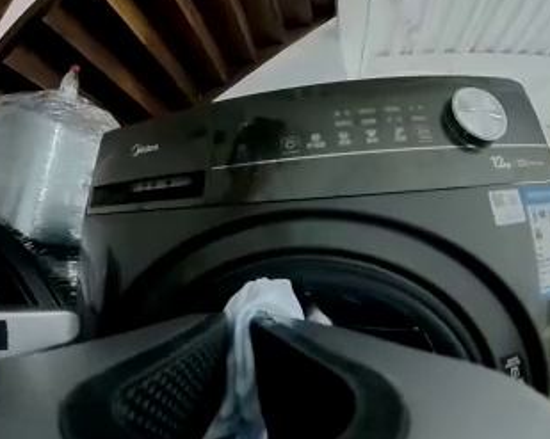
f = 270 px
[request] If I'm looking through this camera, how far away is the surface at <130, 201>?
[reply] about 30.0 cm
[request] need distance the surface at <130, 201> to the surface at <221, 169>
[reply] about 12.7 cm
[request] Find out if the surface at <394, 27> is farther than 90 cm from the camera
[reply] yes
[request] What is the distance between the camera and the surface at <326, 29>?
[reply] about 183.6 cm
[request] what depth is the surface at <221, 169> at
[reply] about 27.4 cm
